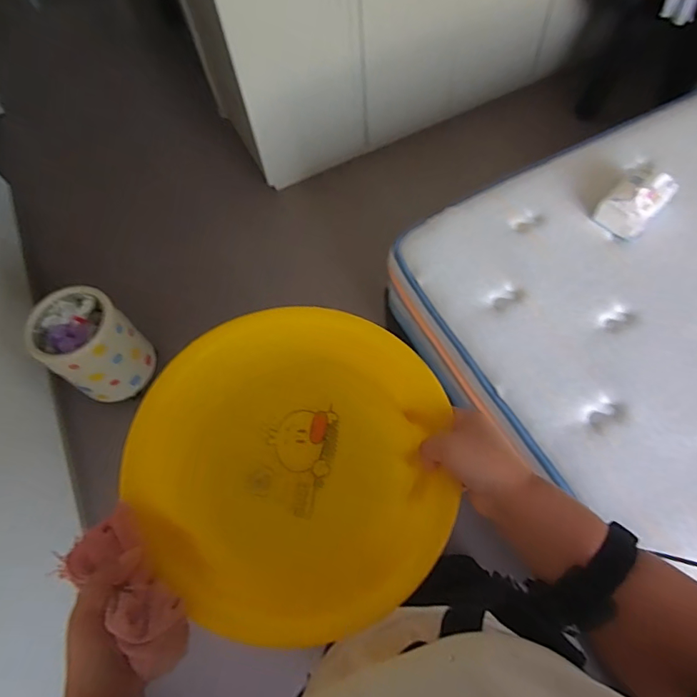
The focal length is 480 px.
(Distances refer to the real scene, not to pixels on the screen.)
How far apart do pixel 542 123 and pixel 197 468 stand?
7.375 feet

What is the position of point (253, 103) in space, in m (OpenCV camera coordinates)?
(-0.306, -0.787, 1.539)

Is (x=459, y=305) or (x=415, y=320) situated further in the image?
(x=415, y=320)

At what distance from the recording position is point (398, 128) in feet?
6.243

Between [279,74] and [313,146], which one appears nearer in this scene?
[279,74]

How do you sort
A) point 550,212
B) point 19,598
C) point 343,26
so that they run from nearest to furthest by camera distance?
point 19,598, point 550,212, point 343,26

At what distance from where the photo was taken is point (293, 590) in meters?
0.387

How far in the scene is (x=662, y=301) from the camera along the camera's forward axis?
36.76 inches

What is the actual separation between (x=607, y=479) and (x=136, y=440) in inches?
28.25

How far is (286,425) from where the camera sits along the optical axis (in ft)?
1.692

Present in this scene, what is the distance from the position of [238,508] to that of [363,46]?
1605 mm

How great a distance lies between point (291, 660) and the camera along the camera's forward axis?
41.5 cm

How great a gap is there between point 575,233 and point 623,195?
0.364 ft

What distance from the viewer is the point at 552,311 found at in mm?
942

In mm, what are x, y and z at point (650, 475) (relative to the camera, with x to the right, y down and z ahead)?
(480, 203, 764)

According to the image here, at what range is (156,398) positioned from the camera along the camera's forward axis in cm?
43.9

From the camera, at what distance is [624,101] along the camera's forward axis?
185.8cm

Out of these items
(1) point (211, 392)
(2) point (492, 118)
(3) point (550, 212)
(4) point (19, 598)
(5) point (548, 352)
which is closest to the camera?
(1) point (211, 392)

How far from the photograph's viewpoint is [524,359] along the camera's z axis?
901 mm

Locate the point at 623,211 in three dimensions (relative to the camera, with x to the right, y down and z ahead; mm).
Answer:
(561, -280, 977)

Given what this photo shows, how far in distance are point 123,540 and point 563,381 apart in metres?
0.764

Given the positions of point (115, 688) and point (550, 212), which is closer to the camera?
point (115, 688)

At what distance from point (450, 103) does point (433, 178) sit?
506 millimetres
